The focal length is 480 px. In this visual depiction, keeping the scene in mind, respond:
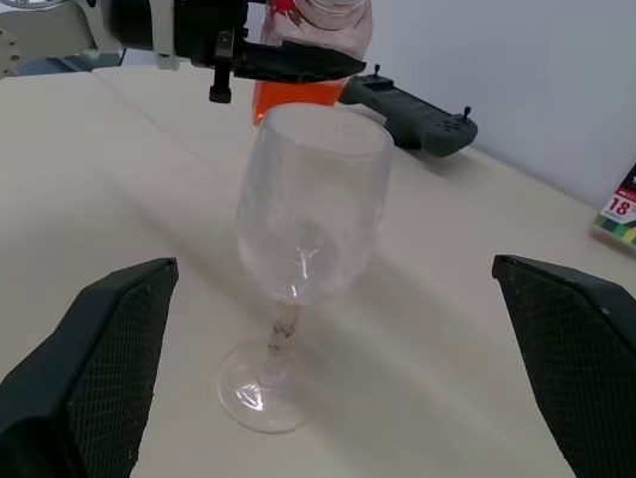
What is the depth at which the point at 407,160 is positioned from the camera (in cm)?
62.3

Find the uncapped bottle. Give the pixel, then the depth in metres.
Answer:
(313, 28), 0.243 metres

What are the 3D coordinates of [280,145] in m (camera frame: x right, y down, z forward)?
(-0.015, -0.037, 0.188)

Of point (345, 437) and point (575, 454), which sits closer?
point (575, 454)

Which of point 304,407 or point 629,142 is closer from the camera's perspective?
point 304,407

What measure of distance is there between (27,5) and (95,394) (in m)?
0.234

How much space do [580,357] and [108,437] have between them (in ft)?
0.241

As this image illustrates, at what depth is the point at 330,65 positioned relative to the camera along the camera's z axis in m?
0.256

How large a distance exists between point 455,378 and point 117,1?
0.308 m

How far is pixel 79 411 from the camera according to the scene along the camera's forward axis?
0.194ft

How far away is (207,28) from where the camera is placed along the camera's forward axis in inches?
9.29

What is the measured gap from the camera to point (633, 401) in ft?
0.219

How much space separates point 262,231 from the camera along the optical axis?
20.4 centimetres

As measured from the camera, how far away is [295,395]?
0.951ft

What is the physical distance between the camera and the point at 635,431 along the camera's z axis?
66 mm

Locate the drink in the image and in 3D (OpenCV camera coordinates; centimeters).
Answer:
[293,93], at (-1.5, -8.7, 27.8)

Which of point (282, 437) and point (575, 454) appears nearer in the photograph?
point (575, 454)

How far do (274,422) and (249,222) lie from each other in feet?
0.424

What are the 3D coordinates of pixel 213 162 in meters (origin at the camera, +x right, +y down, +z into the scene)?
(-0.114, -0.083, 0.506)
